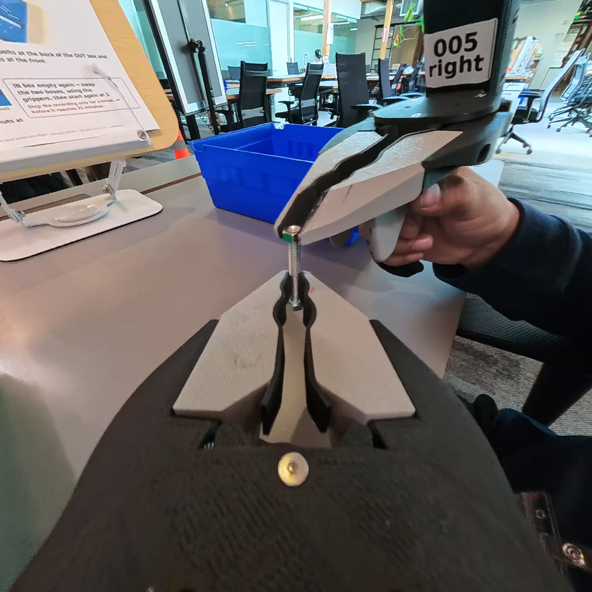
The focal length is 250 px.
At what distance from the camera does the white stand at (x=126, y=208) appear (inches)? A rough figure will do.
It's about 17 in away.
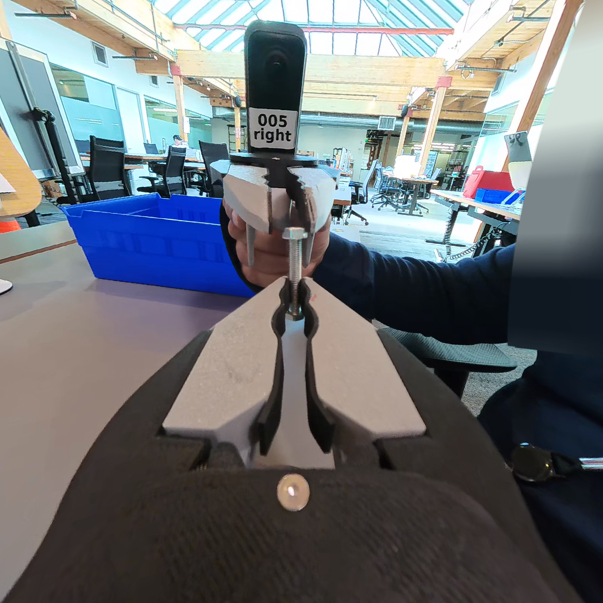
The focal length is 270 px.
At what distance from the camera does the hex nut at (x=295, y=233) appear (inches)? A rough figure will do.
It's about 5 in away.
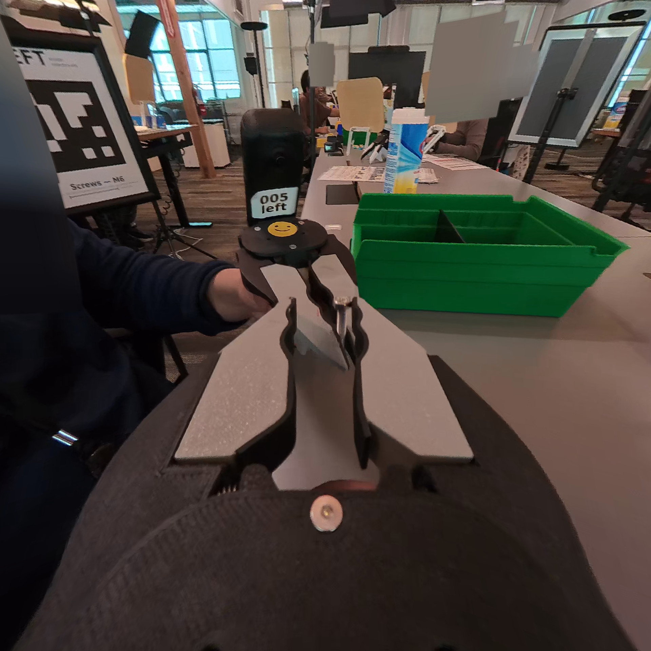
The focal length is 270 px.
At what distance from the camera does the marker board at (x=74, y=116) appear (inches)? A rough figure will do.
It's about 23 in away.
